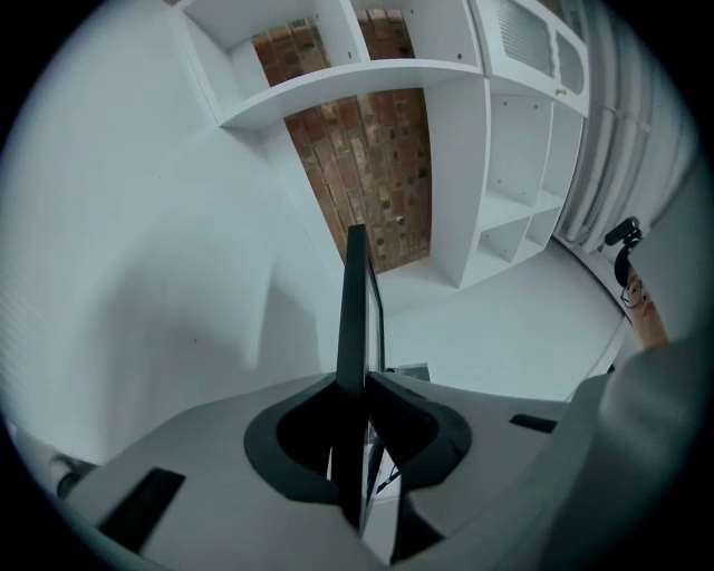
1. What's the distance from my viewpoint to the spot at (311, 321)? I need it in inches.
13.9 inches
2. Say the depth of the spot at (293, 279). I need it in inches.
13.2 inches
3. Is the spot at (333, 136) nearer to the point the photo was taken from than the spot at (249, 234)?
no
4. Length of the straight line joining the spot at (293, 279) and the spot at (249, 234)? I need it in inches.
5.4 inches
